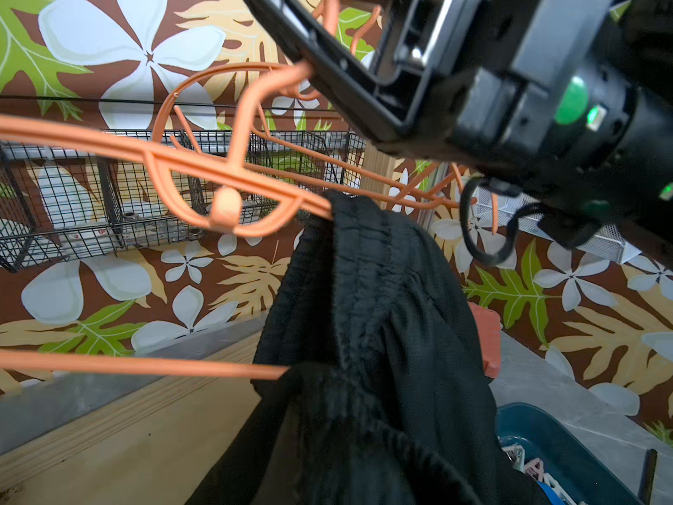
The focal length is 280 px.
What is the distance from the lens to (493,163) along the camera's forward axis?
0.315 feet

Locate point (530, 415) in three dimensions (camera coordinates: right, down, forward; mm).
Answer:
(318, 254, 504)

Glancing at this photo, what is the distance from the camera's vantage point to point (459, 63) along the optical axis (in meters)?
0.101

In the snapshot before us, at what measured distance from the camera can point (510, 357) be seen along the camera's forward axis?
0.686 metres

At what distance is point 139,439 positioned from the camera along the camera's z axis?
41.2 cm

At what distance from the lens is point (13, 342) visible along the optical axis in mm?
435

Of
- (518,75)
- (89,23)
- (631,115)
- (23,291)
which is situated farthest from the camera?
(23,291)

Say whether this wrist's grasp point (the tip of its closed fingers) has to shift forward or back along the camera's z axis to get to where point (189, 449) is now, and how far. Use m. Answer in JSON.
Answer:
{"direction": "forward", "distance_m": 0.319}

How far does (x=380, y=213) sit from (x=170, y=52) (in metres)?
0.467

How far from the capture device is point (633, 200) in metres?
0.128

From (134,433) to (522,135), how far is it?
1.901ft

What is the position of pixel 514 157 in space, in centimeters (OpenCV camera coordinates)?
(5.4, -2.8, 9.3)

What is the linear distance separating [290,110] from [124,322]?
51.5 centimetres

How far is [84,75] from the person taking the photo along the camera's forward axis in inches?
13.87

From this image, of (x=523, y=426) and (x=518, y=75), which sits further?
(x=523, y=426)

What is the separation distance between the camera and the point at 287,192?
0.329 feet

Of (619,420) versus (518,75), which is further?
(619,420)

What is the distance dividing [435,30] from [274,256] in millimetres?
618

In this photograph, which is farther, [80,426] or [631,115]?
[80,426]

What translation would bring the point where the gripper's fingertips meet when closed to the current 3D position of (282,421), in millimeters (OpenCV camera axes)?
(-8, -2, -10)

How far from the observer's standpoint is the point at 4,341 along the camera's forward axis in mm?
427

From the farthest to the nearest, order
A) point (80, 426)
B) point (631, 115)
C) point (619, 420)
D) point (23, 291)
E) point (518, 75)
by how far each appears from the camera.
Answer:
point (619, 420) → point (23, 291) → point (80, 426) → point (631, 115) → point (518, 75)

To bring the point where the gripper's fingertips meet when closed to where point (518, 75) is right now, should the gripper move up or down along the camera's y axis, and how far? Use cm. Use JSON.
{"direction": "up", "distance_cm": 9.6}

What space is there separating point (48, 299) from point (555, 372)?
100.3 cm

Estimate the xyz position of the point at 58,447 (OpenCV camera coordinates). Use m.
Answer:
(-0.390, 0.256, 0.362)

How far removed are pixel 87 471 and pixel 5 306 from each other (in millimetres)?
279

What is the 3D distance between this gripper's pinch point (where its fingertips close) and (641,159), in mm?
148
